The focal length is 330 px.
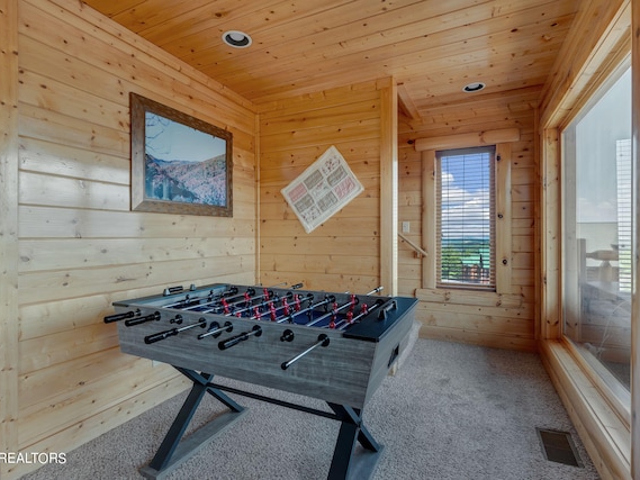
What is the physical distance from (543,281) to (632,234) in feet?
6.52

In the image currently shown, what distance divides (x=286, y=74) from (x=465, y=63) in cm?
143

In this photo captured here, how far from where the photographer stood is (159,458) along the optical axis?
1.67 metres

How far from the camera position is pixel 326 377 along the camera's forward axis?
4.07ft

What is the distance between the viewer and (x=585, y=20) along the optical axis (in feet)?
5.95

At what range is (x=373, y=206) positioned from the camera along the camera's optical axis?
2815 mm

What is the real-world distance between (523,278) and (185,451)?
3355 millimetres

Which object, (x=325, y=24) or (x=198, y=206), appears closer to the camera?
(x=325, y=24)

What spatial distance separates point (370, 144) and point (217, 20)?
56.0 inches

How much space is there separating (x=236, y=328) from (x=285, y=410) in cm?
113

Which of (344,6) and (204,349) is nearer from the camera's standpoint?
(204,349)

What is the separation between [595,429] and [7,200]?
3.13 metres

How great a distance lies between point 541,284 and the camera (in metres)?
3.03

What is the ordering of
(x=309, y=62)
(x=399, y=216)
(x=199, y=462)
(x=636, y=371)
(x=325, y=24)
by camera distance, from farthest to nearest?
1. (x=399, y=216)
2. (x=309, y=62)
3. (x=325, y=24)
4. (x=199, y=462)
5. (x=636, y=371)

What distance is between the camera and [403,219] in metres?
3.87

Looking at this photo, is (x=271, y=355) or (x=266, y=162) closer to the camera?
(x=271, y=355)

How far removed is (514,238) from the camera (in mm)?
3420

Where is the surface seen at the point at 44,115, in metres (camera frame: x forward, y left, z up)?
(1.76, 1.46, 0.66)

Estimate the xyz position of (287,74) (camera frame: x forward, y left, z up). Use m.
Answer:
(2.75, 0.27, 1.38)

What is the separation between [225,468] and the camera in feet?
5.53

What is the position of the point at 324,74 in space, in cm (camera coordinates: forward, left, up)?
(273, -4, 138)

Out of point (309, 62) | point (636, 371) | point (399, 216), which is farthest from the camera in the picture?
point (399, 216)

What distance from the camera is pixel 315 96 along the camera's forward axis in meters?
3.03
